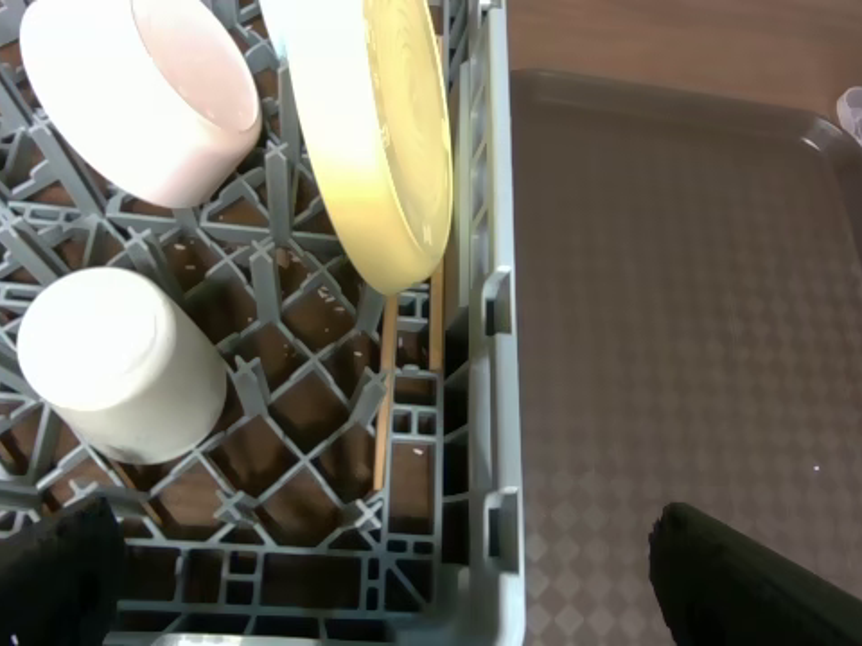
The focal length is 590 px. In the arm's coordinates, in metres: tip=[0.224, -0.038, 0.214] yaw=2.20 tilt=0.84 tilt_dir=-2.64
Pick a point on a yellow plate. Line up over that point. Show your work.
Yellow plate: at (365, 45)
Going straight down, the gripper lands at: (320, 545)
Error right in the picture ≈ 0.000 m
Error up in the picture ≈ 0.163 m
Picture right, in the arm's axes = (cos(yaw), sin(yaw)) = (cos(2.20), sin(2.20)) = (-0.589, 0.808)
Picture up, in the arm's axes = (-sin(yaw), cos(yaw)) = (-0.808, -0.589)
Move = error right · picture right + error up · picture up = 0.000 · (-0.589, 0.808) + 0.163 · (-0.808, -0.589) = (-0.132, -0.096) m
Goal = tip + move = (0.224, -0.038) + (-0.132, -0.096) = (0.092, -0.134) m
Length of the move = √((-0.132)² + (-0.096)²) = 0.163 m
Lined up before the move (within 0.02 m)? 0.163 ≥ 0.02, so no
